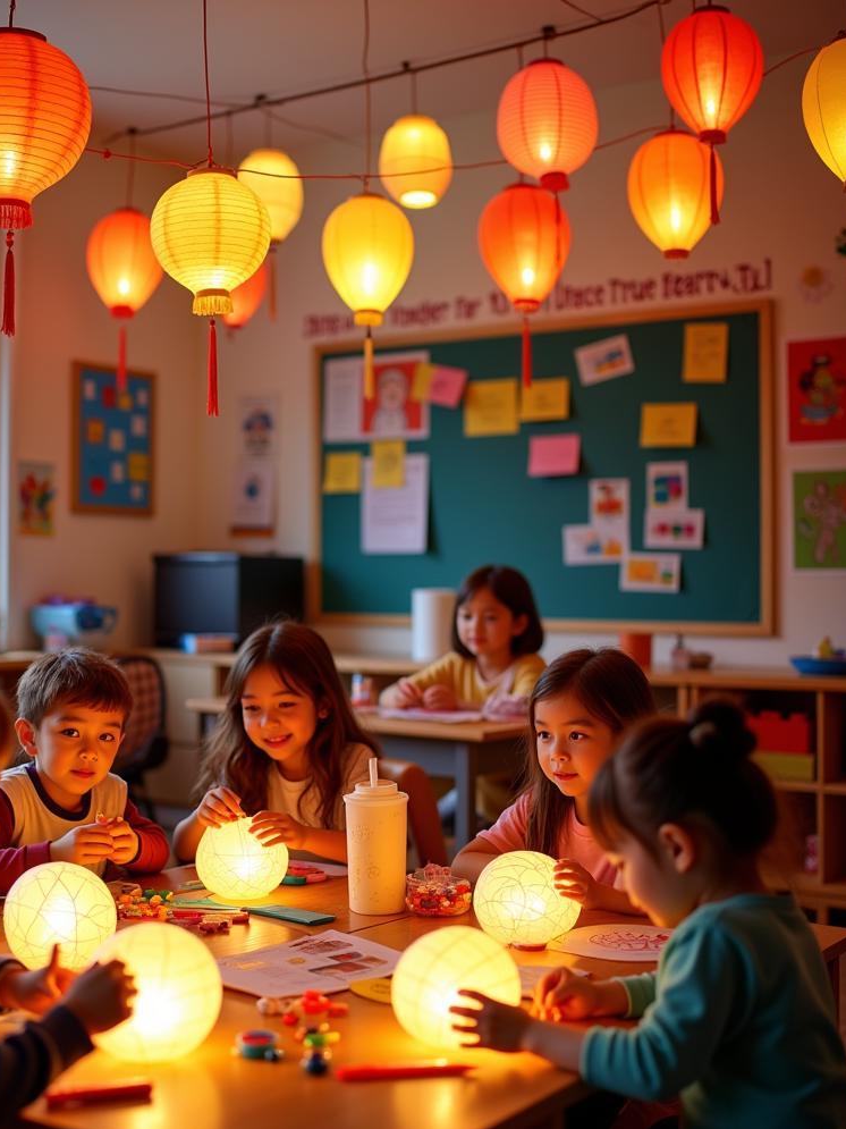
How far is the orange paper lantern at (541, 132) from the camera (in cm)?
323.0
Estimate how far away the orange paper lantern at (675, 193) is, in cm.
335.2
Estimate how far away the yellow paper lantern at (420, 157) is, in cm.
374.8
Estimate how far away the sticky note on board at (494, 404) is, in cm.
511.3
